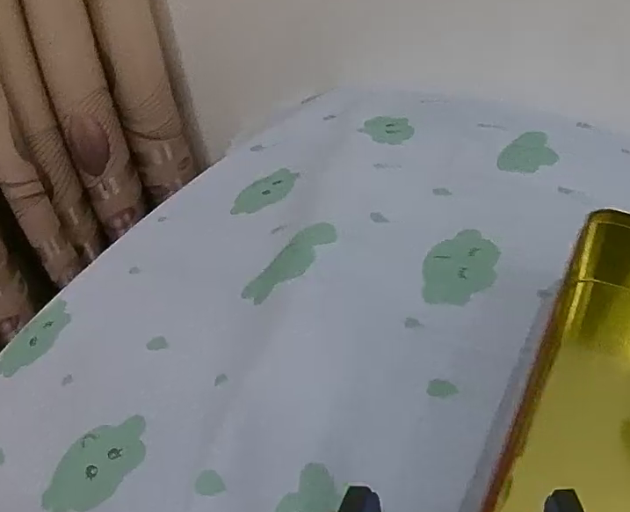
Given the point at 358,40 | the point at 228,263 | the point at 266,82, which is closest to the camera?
the point at 228,263

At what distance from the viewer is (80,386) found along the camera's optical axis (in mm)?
276

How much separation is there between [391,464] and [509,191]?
229 millimetres

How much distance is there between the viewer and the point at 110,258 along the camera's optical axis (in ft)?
1.24

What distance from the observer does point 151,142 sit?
71.2 cm

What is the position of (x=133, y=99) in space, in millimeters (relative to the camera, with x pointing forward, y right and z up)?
(675, -248, 211)

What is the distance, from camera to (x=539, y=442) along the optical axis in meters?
0.20

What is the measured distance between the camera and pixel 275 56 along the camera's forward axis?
61.3 cm

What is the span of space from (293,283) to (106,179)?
0.47m

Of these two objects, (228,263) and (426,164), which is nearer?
(228,263)

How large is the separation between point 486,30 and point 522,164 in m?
0.16

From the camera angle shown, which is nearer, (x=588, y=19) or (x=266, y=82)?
(x=588, y=19)

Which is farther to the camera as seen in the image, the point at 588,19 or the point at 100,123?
the point at 100,123

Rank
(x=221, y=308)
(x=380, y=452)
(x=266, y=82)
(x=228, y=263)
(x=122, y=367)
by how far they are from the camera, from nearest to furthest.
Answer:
(x=380, y=452) < (x=122, y=367) < (x=221, y=308) < (x=228, y=263) < (x=266, y=82)

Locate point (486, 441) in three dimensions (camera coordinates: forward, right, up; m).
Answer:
(0.209, 0.071, -0.078)

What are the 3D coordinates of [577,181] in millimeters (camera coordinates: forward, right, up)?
(360, 188, 60)

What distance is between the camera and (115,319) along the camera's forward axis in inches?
12.50

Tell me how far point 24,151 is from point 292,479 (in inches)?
21.77

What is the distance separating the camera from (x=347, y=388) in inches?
9.61

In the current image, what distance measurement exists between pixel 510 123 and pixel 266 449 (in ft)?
1.17

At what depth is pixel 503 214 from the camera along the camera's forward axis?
340 mm

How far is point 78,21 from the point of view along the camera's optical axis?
587 mm

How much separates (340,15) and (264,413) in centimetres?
44.1
